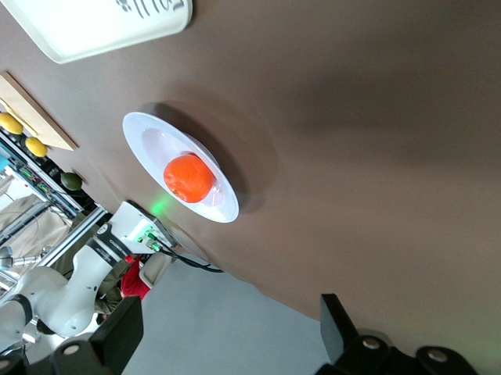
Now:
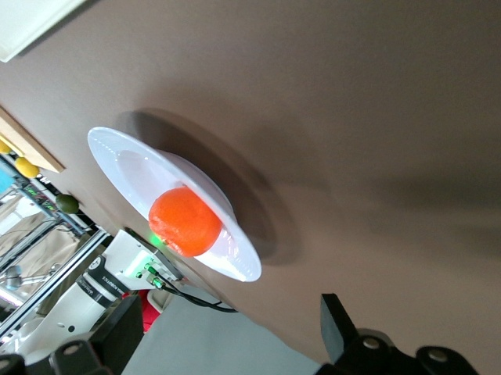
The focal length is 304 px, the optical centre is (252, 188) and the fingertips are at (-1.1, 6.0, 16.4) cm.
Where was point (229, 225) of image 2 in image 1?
[220, 178]
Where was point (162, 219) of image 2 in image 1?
[174, 174]
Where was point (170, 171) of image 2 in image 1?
[182, 141]
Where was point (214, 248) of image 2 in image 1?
[206, 199]
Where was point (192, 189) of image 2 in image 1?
[196, 153]
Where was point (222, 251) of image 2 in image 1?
[211, 203]
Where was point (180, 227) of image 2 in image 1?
[186, 180]
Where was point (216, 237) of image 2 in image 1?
[208, 190]
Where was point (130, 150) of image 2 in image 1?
[154, 127]
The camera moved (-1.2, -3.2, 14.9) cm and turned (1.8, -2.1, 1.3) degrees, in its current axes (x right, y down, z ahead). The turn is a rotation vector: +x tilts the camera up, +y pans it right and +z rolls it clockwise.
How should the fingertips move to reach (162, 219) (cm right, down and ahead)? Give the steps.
Same point in image 1: (174, 174)
Lens distortion: small
With the camera's turn undone = (174, 174) rotated by (-1.8, 2.1, -1.3) degrees = (186, 185)
Parallax in y = 185 - 219 = -34 px
Pixels from centre = 185 - 188 = -3 px
Depth = (focal length * move down - pixels from centre * move ahead) / parallax = (304 * (-3.2) - (-3) * 14.9) / (-34) = (-972.8 - (-44.7)) / (-34) = -928.1 / (-34) = 27.3 cm
Right of the camera = (x - centre x) * depth / focal length = (162 - 252) * 27.3 / 304 = -8.1 cm
Down from the camera = (y - centre y) * depth / focal length = (219 - 188) * 27.3 / 304 = 2.8 cm
From the fingertips = (right, down, depth) - fingertips = (-8.1, 2.8, 27.3) - (-1.1, 6.0, 16.4) = (-7.0, -3.2, 10.9) cm
Between the fingers? no
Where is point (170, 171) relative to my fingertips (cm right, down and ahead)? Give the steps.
Same point in image 1: (182, 141)
Lens distortion: small
With the camera's turn undone = (182, 141) rotated by (-1.8, 2.1, -1.3) degrees = (193, 153)
Parallax in x = 193 - 170 = 23 px
Pixels from centre = 193 - 252 = -59 px
Depth = (focal length * move right - pixels from centre * move ahead) / parallax = (304 * (-1.2) - (-59) * 14.9) / 23 = (-364.8 - (-879.1)) / 23 = 514.3 / 23 = 22.4 cm
Right of the camera = (x - centre x) * depth / focal length = (170 - 252) * 22.4 / 304 = -6.0 cm
Down from the camera = (y - centre y) * depth / focal length = (171 - 188) * 22.4 / 304 = -1.3 cm
From the fingertips = (right, down, depth) - fingertips = (-6.0, -1.3, 22.4) - (-1.1, 6.0, 16.4) = (-4.9, -7.3, 6.0) cm
Between the fingers? no
